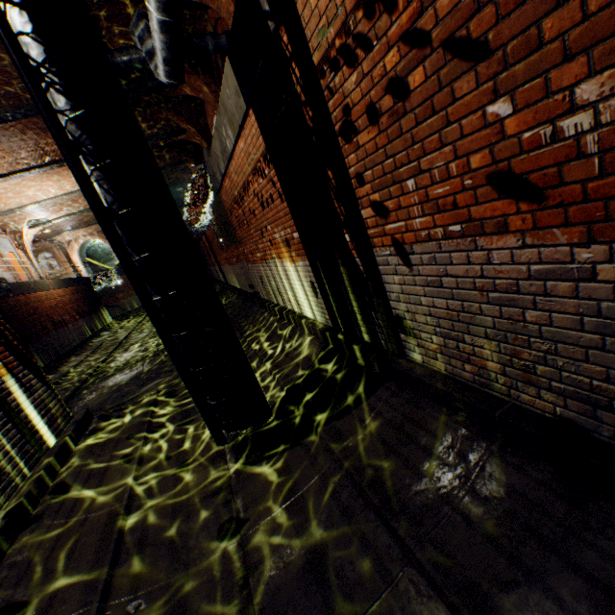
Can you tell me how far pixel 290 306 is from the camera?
7410mm

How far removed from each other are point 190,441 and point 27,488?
1.99m

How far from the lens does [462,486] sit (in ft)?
7.53

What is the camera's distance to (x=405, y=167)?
2299 mm

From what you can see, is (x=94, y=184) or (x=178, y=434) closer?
(x=94, y=184)

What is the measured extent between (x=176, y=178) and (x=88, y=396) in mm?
19936

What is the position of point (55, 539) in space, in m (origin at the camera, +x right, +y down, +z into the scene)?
(-2.75, 2.53, 3.36)

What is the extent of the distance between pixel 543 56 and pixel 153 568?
4.72 meters

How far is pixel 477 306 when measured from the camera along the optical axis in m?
2.25

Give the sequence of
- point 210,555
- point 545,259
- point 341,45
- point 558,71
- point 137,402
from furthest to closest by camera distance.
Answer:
1. point 137,402
2. point 210,555
3. point 341,45
4. point 545,259
5. point 558,71

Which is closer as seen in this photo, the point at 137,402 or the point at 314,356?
the point at 314,356

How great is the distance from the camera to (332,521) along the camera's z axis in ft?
9.09

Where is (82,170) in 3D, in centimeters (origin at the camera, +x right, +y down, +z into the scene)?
(-227, -138, 310)

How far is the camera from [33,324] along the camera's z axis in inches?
609

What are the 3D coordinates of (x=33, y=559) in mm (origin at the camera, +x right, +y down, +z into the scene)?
(-2772, 2549, 3107)

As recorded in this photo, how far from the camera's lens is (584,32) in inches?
47.0

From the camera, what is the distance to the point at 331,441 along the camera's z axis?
3.48m

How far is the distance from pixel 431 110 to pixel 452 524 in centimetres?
278

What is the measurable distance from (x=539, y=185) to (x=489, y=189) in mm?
274

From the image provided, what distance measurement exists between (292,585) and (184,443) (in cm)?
318

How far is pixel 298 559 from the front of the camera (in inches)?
104

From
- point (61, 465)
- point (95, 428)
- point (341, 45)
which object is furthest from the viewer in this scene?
point (95, 428)

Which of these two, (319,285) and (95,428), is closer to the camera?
(319,285)
